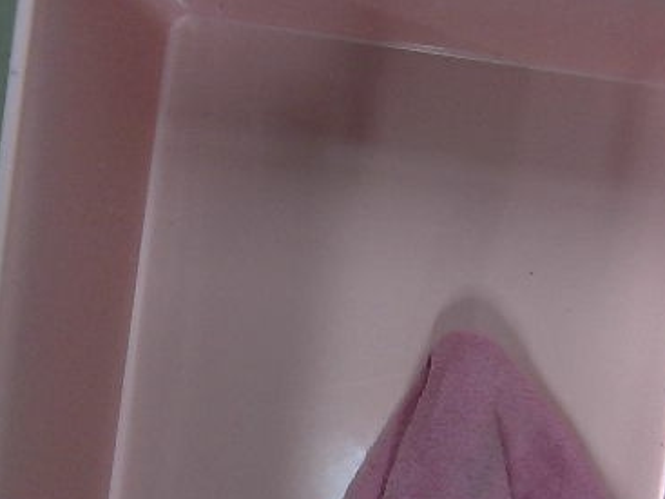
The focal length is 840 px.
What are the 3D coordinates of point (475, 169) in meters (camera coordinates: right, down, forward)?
(0.056, -0.031, 0.327)

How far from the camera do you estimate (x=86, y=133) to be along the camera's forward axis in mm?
279

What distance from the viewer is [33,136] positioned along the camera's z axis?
0.25 metres

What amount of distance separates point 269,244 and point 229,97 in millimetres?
59

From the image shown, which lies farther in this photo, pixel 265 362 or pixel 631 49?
pixel 265 362

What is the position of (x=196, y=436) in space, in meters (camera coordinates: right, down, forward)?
(-0.054, 0.075, 0.338)

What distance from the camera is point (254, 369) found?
0.34 meters

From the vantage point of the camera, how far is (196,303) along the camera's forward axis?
1.103 feet

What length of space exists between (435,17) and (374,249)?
3.61 inches

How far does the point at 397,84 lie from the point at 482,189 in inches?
2.07

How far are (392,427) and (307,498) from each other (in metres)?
0.05

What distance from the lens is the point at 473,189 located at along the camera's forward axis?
32.7cm

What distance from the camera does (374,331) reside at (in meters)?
0.33

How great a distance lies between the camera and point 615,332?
0.33 m

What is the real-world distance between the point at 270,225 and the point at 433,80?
8.5 centimetres

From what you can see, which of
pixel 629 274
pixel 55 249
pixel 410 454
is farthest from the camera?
pixel 629 274

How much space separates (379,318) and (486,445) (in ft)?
0.22

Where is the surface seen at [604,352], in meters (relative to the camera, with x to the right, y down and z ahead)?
(0.108, 0.041, 0.326)

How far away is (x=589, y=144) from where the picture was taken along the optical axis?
323 millimetres

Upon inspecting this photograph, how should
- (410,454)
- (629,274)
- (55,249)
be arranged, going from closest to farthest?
(55,249) → (410,454) → (629,274)

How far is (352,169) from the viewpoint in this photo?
0.33 metres

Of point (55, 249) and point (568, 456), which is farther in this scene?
point (568, 456)

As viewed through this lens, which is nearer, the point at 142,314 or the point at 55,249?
the point at 55,249
